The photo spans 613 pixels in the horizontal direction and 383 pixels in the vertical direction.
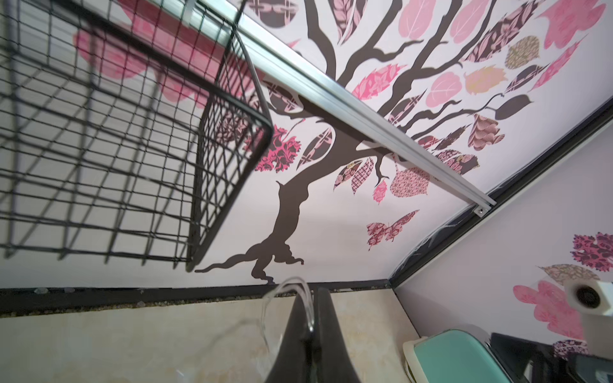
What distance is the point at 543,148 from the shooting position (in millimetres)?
612

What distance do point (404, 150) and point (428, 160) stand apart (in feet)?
0.265

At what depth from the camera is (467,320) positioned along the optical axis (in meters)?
0.686

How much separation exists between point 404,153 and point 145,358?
19.37 inches

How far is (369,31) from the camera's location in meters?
0.247

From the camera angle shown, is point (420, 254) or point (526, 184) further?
point (420, 254)

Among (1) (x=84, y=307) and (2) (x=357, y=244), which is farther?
(2) (x=357, y=244)

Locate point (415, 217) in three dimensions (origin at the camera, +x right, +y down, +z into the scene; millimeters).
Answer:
(327, 98, 659)

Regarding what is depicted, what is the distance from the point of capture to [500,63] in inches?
14.01

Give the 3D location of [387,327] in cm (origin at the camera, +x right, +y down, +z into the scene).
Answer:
(24.0, 40.8, 65.0)

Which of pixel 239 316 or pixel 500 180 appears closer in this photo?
pixel 239 316

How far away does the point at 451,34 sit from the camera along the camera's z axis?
11.43 inches

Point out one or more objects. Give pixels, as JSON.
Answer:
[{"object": "string lights", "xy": [308, 305]}]

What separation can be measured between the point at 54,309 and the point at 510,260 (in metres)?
1.019

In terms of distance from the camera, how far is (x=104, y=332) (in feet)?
0.997

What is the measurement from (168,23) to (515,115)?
637 mm

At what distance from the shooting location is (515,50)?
34.7 centimetres

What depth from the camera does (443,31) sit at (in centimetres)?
28.2
